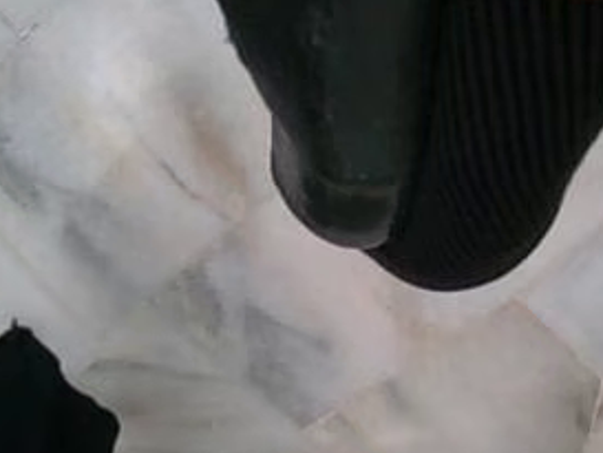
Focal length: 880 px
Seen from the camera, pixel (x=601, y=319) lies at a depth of 95 cm.
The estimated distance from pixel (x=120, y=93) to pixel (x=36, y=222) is 18 cm.
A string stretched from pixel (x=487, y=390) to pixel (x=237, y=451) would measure 33 cm.
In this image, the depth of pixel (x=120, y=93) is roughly 89 cm.
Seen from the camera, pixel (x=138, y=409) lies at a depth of 109 cm.
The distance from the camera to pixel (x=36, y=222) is 97 cm.
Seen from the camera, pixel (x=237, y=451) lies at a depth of 111 cm.
